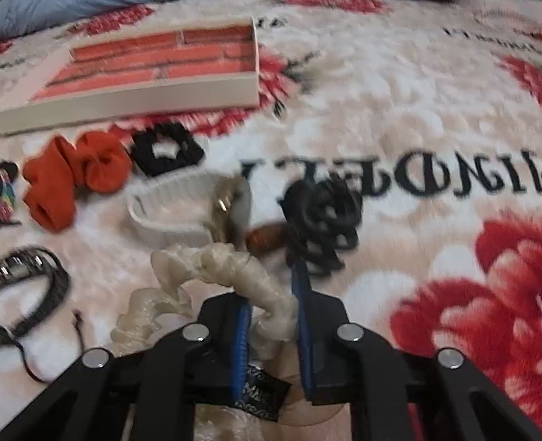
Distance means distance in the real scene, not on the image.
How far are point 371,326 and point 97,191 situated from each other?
0.648 feet

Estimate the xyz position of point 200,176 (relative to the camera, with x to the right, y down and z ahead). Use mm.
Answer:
(-46, -29, 213)

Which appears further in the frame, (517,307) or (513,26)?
(513,26)

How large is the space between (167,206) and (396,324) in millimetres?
161

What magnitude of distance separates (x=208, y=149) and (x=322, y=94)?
5.64 inches

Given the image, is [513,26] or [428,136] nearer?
[428,136]

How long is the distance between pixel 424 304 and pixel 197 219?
5.68 inches

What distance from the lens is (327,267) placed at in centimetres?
16.5

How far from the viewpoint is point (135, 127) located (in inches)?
11.58

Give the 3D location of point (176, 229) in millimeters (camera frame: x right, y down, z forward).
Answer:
(-51, 6, 174)

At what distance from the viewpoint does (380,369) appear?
66 mm

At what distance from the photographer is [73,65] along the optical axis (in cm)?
43.1

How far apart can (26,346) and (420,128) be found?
13.32 inches

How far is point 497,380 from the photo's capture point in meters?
0.11

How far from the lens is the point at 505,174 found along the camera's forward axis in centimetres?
22.3

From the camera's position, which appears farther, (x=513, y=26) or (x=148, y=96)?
(x=513, y=26)

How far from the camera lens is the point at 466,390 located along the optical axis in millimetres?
55

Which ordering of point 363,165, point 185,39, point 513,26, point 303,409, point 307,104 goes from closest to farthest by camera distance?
point 303,409 → point 363,165 → point 307,104 → point 185,39 → point 513,26

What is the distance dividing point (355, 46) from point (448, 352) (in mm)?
456

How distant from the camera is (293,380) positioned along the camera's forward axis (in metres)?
0.10

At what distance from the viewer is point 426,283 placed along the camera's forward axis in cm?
16.5

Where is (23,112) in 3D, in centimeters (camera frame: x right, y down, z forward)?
(-28.3, -11.3, 28.2)

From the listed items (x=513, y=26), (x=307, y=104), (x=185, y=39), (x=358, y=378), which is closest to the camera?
(x=358, y=378)
